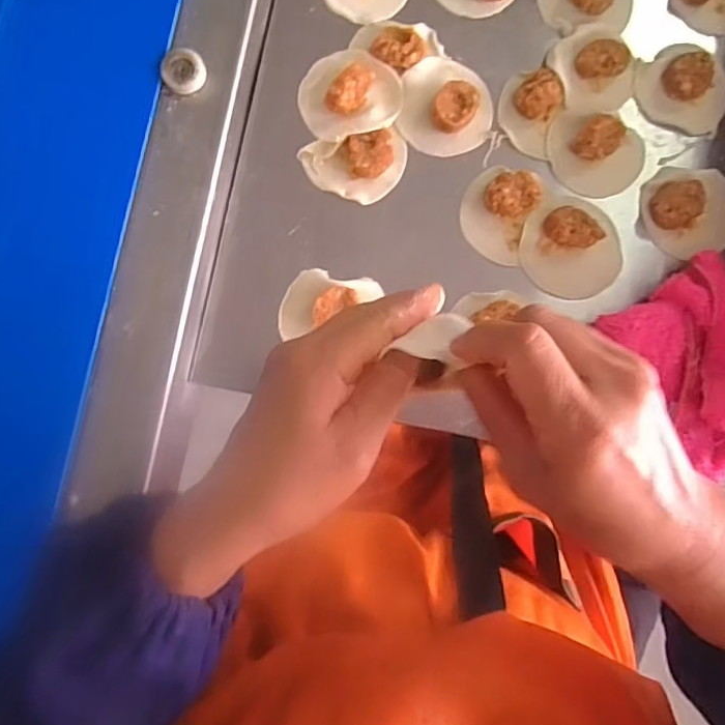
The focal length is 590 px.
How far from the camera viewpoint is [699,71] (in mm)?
478

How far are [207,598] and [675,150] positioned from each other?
497 mm

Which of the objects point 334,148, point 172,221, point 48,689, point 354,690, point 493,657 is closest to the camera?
point 48,689

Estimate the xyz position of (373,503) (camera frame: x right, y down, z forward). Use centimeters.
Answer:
(0.8, 11.8, 53.3)

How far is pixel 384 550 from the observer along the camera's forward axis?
43.9 cm

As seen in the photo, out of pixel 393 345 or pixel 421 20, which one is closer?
pixel 393 345

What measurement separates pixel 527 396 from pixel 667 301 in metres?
0.31

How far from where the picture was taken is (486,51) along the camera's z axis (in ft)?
1.59

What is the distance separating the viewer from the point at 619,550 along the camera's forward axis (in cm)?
25.1

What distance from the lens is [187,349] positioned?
1.456ft

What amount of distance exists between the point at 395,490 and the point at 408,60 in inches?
14.30

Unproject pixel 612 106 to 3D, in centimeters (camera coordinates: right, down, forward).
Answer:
(21.1, -21.9, 48.4)

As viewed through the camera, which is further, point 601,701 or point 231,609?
point 601,701

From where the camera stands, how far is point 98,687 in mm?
245

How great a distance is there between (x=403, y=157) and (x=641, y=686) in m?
0.38

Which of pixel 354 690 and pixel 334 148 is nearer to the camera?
pixel 354 690

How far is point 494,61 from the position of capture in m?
0.48

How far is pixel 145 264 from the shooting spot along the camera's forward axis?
0.41 metres

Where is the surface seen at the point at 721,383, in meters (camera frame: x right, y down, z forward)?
(0.276, 0.013, 0.470)

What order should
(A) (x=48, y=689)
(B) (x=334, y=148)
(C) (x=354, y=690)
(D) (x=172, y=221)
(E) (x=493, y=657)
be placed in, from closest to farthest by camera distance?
(A) (x=48, y=689) < (C) (x=354, y=690) < (E) (x=493, y=657) < (D) (x=172, y=221) < (B) (x=334, y=148)

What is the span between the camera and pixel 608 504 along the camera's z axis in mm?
235

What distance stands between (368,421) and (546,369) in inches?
3.00

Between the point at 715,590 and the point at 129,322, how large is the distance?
0.36 metres
